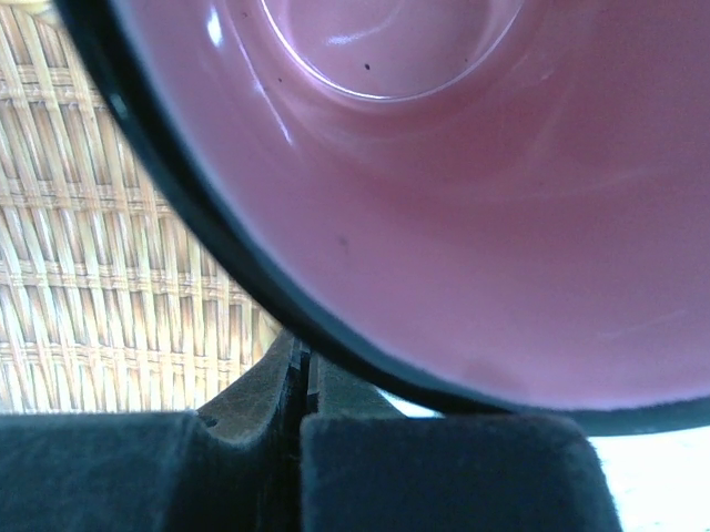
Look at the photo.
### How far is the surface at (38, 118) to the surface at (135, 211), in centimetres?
~3.2 centimetres.

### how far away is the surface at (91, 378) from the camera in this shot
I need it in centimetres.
~15.8 centimetres.

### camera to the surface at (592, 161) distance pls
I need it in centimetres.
~11.6 centimetres.

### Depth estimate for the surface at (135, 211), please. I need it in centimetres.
~13.0 centimetres.

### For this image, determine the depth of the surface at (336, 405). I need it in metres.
~0.078 metres.

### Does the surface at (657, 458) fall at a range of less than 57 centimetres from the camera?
Yes.

